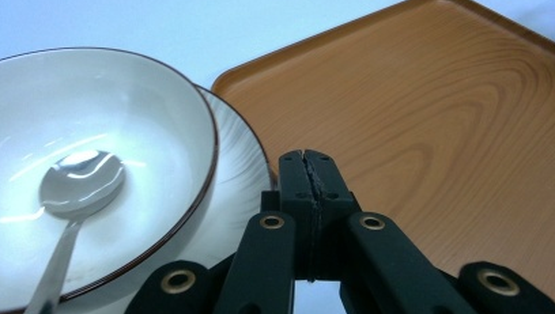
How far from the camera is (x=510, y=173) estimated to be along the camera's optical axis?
21.9 cm

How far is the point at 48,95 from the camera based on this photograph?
0.450 feet

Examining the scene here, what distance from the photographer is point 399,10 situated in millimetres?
348

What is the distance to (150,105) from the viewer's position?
5.81 inches

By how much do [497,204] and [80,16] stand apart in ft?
1.254

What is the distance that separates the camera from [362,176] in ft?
0.655

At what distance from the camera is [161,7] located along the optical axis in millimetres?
301

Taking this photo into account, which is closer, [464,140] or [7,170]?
[7,170]

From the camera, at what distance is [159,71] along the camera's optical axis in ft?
0.452

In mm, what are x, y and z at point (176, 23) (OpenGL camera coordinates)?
(-100, 131, -287)

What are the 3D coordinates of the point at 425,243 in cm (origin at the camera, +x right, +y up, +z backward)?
(8.8, -5.2, -17.6)

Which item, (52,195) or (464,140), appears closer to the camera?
(52,195)

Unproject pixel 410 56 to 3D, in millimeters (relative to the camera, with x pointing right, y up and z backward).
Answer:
(134, 102, -297)

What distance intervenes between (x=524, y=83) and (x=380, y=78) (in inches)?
6.17

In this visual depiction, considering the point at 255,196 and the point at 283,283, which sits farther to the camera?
the point at 255,196

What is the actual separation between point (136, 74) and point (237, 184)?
0.252 feet

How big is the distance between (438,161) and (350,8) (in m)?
0.227

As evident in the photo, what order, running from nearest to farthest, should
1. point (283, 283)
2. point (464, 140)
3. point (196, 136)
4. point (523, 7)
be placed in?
point (283, 283)
point (196, 136)
point (464, 140)
point (523, 7)

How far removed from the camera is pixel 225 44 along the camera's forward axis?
276 mm

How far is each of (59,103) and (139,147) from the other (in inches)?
1.64

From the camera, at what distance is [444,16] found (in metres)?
0.359

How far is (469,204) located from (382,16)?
0.235m

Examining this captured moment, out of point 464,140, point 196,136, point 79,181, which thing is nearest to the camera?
point 196,136
